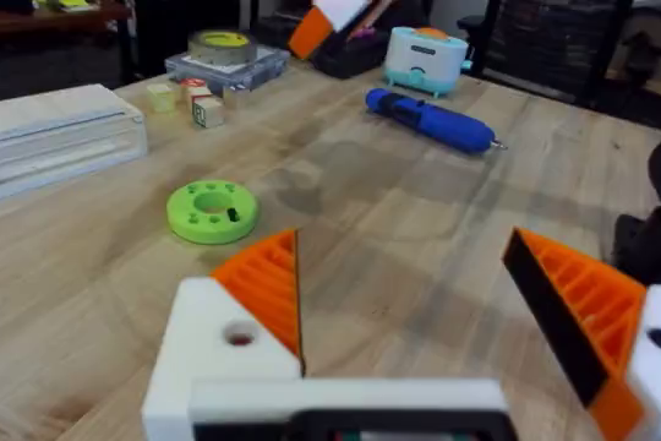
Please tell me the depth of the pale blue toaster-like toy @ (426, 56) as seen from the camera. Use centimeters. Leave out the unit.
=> 76.6
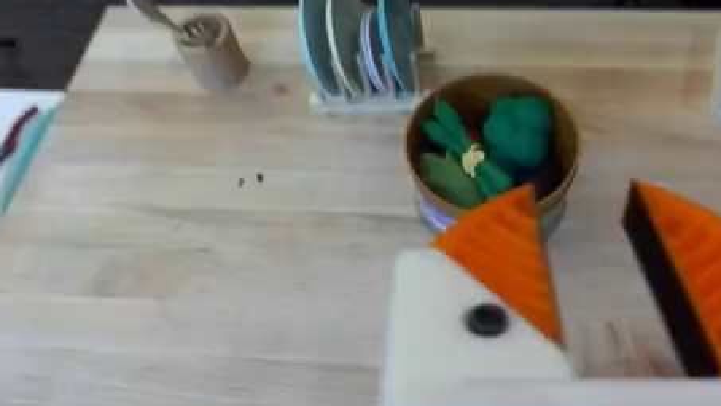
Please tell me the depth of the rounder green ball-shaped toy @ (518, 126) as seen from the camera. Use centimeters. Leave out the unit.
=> 46.4
